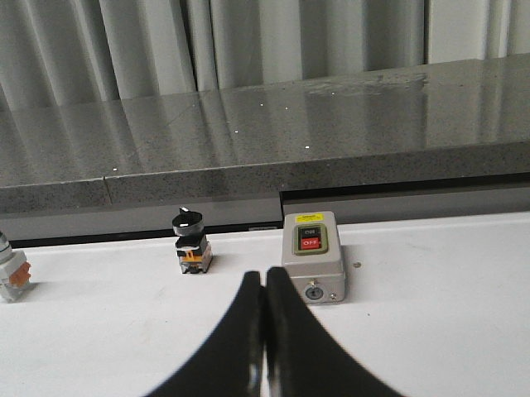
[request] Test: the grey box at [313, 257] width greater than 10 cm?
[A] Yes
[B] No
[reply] B
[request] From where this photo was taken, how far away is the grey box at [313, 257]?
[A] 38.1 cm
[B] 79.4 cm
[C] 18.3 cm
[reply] A
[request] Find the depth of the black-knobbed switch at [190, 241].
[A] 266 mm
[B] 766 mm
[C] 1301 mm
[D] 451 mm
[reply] D
